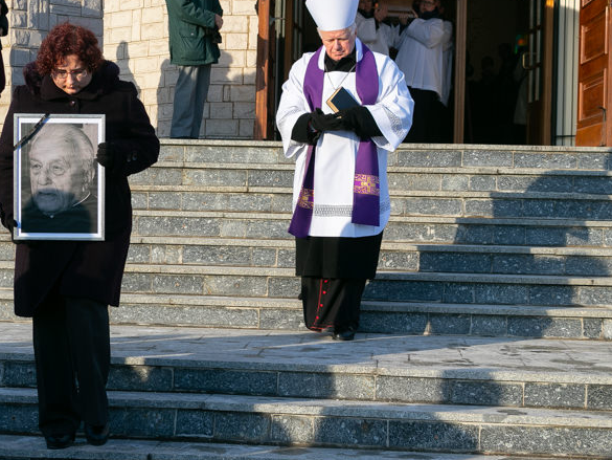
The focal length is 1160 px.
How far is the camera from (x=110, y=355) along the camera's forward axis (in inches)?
197

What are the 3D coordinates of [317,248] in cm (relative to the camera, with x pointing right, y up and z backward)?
(6, -10, -648)

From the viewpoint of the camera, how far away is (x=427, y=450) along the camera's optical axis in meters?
4.99

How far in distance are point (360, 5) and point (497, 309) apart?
22.3 ft

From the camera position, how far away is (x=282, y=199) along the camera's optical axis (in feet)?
26.7

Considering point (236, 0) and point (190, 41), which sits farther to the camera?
point (236, 0)

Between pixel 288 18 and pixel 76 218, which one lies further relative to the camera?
pixel 288 18

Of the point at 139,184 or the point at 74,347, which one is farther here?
the point at 139,184

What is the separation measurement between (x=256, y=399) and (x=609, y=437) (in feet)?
5.04

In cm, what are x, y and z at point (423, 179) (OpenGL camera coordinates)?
(83, 36, -826)

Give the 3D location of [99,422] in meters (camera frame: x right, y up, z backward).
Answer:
(-0.87, -0.81, -4.87)

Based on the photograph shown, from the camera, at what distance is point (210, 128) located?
12.5 meters

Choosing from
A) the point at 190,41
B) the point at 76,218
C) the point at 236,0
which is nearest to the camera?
the point at 76,218

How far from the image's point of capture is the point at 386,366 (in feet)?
17.7

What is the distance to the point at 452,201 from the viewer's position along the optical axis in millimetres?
7972

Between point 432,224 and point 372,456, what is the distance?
9.83 feet

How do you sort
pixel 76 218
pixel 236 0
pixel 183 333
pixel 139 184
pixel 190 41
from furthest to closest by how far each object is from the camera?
pixel 236 0
pixel 190 41
pixel 139 184
pixel 183 333
pixel 76 218

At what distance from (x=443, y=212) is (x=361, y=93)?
1.59 metres

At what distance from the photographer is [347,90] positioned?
668cm

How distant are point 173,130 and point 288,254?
3255 millimetres

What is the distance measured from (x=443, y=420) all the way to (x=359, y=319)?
173cm

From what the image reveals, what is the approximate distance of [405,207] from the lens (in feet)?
26.2

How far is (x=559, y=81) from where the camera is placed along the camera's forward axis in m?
12.6
